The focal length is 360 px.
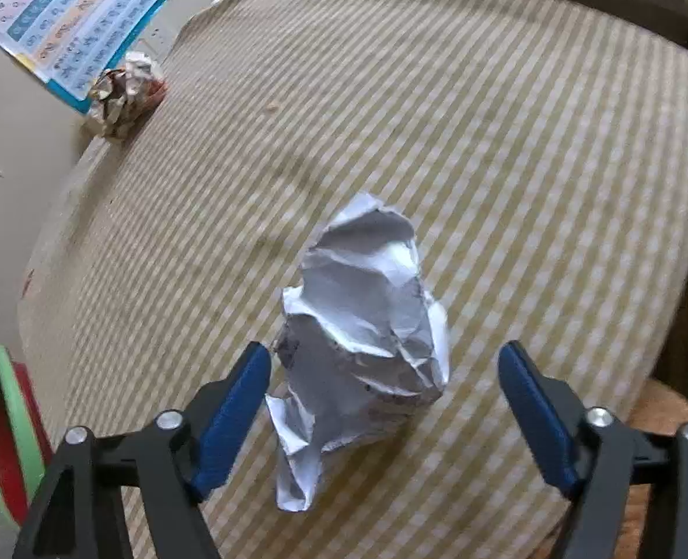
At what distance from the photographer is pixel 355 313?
0.332 ft

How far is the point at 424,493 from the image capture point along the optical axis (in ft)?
0.40

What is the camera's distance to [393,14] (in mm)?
204

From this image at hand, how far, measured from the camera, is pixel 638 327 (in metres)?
0.10

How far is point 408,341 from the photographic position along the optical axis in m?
0.09

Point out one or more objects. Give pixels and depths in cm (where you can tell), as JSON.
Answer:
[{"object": "crumpled white paper", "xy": [370, 317], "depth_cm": 9.9}, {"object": "brownish paper ball", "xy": [125, 93], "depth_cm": 24.0}, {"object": "green-rimmed red bin", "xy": [3, 398]}]

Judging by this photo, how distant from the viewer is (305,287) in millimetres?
111

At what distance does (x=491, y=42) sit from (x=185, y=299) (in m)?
0.23

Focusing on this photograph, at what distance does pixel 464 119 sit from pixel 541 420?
0.473 ft

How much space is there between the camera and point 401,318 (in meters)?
0.10

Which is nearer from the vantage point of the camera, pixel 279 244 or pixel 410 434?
pixel 410 434

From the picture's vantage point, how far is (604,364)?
10.8 cm

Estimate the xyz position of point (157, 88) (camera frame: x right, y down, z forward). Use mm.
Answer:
(-181, -172, 269)

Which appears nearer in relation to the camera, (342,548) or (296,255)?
(342,548)

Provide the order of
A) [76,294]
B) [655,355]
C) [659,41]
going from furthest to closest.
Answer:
[76,294] > [659,41] > [655,355]

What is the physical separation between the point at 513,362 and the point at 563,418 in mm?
27

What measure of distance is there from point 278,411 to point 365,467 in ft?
0.15

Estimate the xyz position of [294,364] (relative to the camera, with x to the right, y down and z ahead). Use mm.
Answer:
(-16, 27, 114)
